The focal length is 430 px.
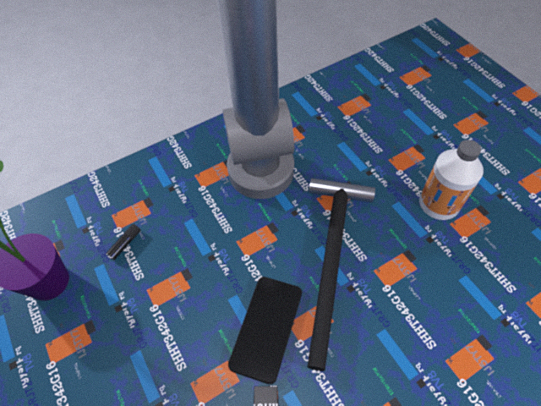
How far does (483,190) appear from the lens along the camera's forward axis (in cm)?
75.6

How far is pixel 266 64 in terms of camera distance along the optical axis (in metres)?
0.553

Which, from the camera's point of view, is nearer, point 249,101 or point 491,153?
point 249,101

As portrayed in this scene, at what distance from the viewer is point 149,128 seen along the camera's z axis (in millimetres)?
1882

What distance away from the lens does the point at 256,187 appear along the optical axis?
2.404 feet

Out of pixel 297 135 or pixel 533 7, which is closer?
pixel 297 135

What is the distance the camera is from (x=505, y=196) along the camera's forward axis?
74.9cm

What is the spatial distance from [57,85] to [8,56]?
0.380 metres

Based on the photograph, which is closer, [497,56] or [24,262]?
[24,262]

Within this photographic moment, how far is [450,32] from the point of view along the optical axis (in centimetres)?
98.8

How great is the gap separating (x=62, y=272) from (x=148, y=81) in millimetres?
1563

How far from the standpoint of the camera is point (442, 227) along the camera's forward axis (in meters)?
0.720

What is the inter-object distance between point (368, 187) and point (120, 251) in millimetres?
426

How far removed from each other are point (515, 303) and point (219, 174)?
1.716 feet

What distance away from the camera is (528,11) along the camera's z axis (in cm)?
223.8

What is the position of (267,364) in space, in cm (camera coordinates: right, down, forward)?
(-0.4, 22.6, 60.3)

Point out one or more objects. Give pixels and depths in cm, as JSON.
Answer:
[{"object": "phone", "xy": [265, 331], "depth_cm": 62.9}, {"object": "bottle", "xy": [451, 181], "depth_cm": 64.4}, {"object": "battery", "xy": [122, 242], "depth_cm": 70.4}, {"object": "hammer", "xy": [331, 261], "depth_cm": 66.5}]

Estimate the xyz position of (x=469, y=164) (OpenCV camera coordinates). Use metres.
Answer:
(0.290, -0.056, 0.630)
